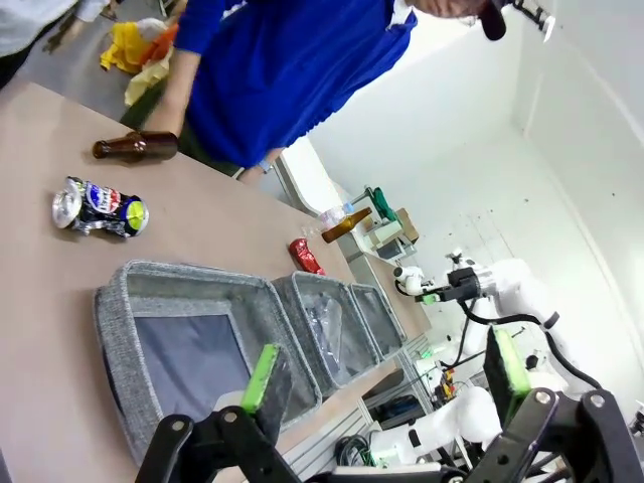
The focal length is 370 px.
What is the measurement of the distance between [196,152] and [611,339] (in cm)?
377.2

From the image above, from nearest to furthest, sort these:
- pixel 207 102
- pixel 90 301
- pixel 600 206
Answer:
1. pixel 90 301
2. pixel 207 102
3. pixel 600 206

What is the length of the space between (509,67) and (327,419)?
342.5 centimetres

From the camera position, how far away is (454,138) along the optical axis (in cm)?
344.3

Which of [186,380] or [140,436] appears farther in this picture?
[186,380]

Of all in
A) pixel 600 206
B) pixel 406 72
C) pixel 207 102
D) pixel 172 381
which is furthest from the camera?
pixel 600 206

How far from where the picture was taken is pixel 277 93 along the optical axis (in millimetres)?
740

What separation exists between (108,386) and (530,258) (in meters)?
3.700

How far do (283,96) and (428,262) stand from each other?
3172 millimetres

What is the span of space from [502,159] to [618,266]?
1677 millimetres

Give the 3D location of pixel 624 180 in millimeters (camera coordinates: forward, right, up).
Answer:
(2304, 2562, 565)

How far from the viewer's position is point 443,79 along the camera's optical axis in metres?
2.665

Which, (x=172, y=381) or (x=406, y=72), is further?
(x=406, y=72)

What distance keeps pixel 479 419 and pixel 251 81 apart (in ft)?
3.313

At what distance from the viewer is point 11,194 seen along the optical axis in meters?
0.302

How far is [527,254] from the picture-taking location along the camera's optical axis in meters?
3.246

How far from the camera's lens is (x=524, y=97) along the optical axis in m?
3.176

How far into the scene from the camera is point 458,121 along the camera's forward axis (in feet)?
10.580

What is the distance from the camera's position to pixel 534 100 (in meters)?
3.031

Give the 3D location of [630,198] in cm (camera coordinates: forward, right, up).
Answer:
(230.3, 263.0, 41.4)

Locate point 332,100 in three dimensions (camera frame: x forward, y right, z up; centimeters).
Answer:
(84.5, 2.4, 35.9)

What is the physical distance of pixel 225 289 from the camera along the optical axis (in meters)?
0.530
